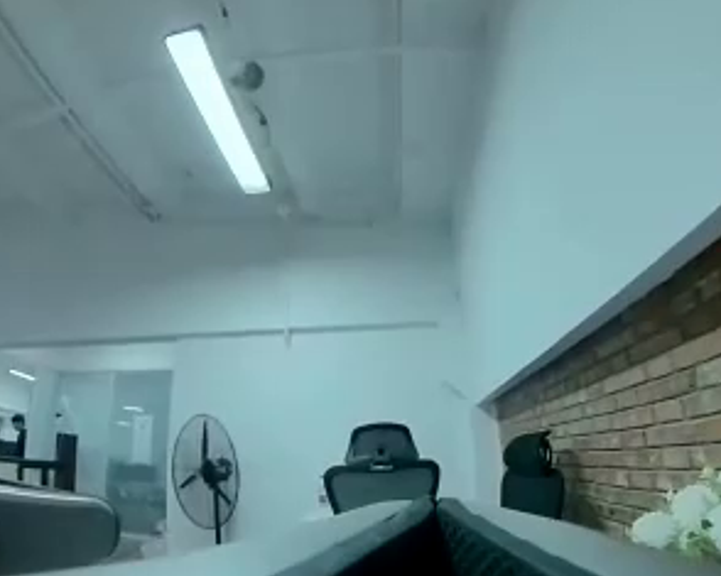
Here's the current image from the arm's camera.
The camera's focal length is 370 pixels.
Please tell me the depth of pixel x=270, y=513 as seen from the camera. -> 8.1 ft
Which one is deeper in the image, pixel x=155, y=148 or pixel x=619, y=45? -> pixel x=155, y=148
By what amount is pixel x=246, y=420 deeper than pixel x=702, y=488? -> 8.3 ft
